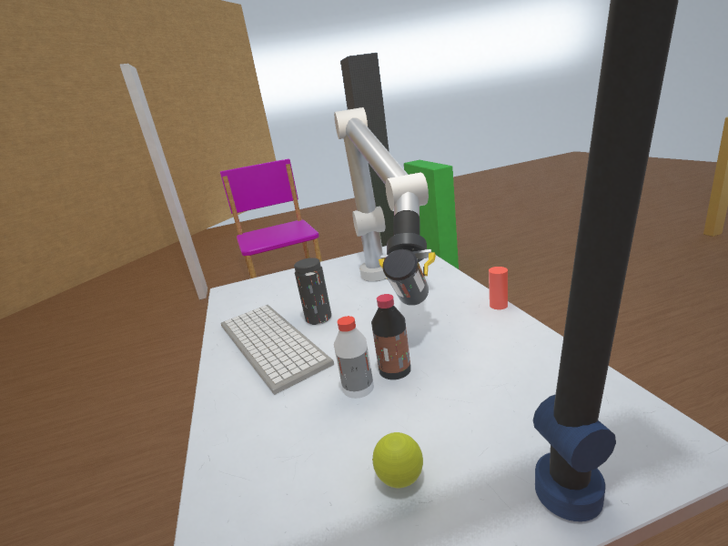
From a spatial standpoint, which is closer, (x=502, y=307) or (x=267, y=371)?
(x=267, y=371)

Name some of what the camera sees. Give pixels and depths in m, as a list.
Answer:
- keyboard (276, 348): 0.863 m
- jar (312, 290): 0.925 m
- ball (398, 460): 0.500 m
- bottle (390, 339): 0.701 m

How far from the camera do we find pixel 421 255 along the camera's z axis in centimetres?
79.6

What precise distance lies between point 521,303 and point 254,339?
5.377 feet

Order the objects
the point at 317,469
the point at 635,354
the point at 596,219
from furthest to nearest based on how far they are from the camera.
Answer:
1. the point at 635,354
2. the point at 317,469
3. the point at 596,219

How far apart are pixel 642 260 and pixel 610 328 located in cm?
246.8

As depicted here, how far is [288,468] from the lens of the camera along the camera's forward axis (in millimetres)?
585

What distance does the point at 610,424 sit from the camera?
573mm

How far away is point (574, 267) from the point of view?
381 mm

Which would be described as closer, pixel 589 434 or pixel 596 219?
pixel 596 219

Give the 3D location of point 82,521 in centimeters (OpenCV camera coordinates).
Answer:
(-90.0, 79.5, 128.4)

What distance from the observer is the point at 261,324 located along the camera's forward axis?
97.6 centimetres

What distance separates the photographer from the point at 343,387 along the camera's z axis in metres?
0.709

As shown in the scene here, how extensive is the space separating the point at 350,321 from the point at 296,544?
0.314m

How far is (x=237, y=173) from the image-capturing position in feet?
7.835

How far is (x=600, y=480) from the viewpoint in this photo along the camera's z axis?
18.15 inches

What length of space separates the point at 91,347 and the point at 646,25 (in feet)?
9.390

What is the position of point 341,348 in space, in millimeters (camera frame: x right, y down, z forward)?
(-37, 125, 669)
